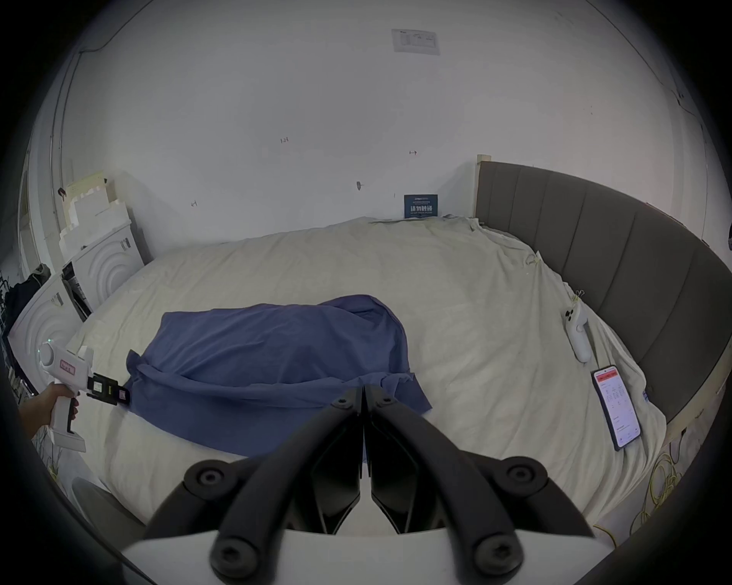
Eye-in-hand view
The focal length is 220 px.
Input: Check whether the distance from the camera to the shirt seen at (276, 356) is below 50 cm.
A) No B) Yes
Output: B
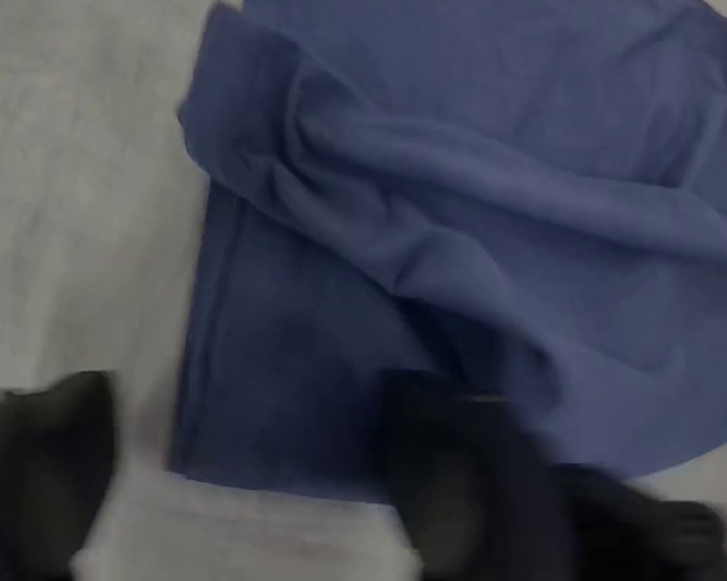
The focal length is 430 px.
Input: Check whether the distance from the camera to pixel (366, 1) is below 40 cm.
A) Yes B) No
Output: A
